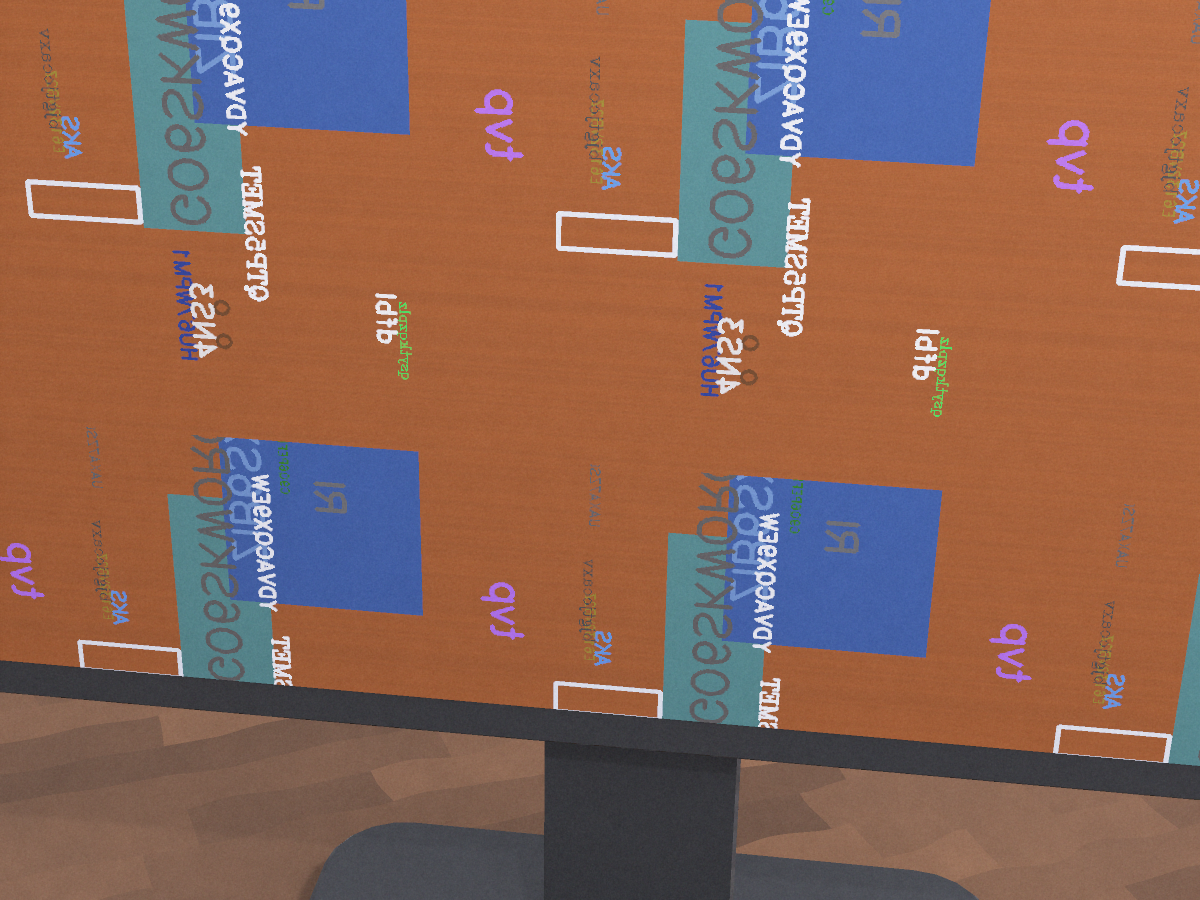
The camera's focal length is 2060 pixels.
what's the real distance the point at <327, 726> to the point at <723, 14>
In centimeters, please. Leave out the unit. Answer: 38.1
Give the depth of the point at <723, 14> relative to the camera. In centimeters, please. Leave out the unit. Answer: 47.8
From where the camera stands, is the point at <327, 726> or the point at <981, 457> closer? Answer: point at <981, 457>
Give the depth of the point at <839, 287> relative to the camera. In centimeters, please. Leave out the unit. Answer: 50.3
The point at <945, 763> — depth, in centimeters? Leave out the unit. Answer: 56.0
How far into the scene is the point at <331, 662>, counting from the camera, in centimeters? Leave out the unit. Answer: 57.2
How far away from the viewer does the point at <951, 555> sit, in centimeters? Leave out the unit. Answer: 53.1
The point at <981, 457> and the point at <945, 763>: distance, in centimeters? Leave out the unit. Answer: 9.3
